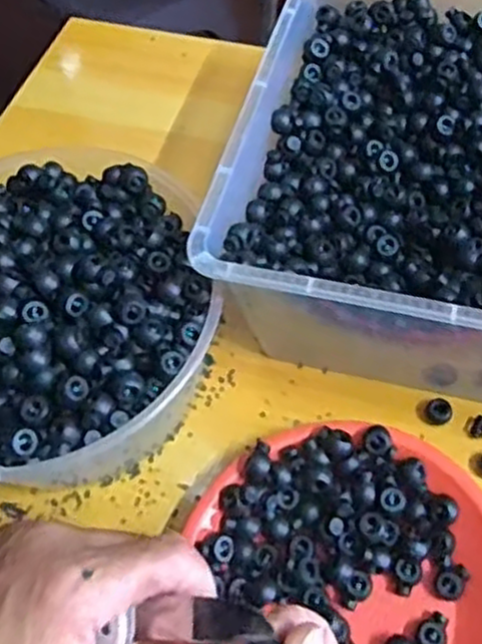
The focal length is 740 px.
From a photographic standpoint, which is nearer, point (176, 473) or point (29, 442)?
point (29, 442)

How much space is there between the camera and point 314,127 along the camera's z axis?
0.507 meters

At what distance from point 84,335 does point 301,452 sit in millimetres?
150

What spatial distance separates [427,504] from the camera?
17.97 inches

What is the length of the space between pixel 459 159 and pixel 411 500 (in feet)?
0.754

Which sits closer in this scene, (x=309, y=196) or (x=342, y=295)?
(x=342, y=295)

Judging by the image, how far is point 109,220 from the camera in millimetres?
488

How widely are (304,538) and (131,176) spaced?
255 millimetres

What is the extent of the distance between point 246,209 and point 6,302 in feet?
0.502

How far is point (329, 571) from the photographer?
1.472 ft

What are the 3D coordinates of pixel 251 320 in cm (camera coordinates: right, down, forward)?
(0.8, -0.2, 54.8)

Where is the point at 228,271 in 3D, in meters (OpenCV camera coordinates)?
(-0.006, -0.028, 0.408)

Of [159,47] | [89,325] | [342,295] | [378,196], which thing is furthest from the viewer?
[159,47]

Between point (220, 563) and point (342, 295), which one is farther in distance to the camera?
point (220, 563)

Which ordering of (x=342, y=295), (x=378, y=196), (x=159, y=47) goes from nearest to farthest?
(x=342, y=295), (x=378, y=196), (x=159, y=47)

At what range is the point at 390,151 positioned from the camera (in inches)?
19.84

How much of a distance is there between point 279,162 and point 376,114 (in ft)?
0.271

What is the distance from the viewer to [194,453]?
510 mm

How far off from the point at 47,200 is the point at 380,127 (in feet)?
0.767

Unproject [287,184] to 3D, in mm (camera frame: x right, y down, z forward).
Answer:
(32, -94, 497)

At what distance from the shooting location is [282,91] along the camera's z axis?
51.0cm

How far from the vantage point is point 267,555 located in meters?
0.462

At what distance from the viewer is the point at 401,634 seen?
1.456 feet
